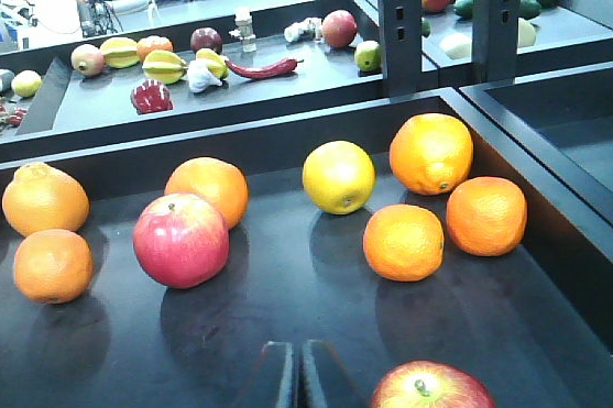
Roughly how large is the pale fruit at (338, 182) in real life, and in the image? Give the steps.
True span ≈ 8.3 cm
Edge pixels: (338, 141), (338, 213)
Span in pixels = 213 − 141 = 72 px
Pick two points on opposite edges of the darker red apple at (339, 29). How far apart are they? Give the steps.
True span ≈ 7.9 cm
Edge pixels: (321, 29), (357, 29)
Span in pixels = 357 − 321 = 36 px
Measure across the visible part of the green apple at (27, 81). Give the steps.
True span ≈ 7.1 cm
Edge pixels: (15, 94), (36, 73)
Span in pixels = √((36 − 15)² + (94 − 73)²) = 30 px
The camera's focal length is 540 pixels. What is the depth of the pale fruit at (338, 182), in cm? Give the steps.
Distance from the camera = focal length × true span ÷ span in pixels = 540 × 8.3 ÷ 72 = 62.2 cm
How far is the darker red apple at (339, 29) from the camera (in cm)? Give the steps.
Distance from the camera = focal length × true span ÷ span in pixels = 540 × 7.9 ÷ 36 = 118.5 cm
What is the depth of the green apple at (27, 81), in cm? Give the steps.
Distance from the camera = focal length × true span ÷ span in pixels = 540 × 7.1 ÷ 30 = 127.8 cm
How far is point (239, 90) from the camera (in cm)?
112.2
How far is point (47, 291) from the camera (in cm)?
54.5
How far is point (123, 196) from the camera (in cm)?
78.7
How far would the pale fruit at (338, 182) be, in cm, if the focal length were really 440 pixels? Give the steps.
Distance from the camera = focal length × true span ÷ span in pixels = 440 × 8.3 ÷ 72 = 50.7 cm
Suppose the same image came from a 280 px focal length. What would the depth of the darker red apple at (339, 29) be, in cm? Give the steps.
Distance from the camera = focal length × true span ÷ span in pixels = 280 × 7.9 ÷ 36 = 61.4 cm
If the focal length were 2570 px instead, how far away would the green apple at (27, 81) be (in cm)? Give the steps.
Distance from the camera = focal length × true span ÷ span in pixels = 2570 × 7.1 ÷ 30 = 608.2 cm
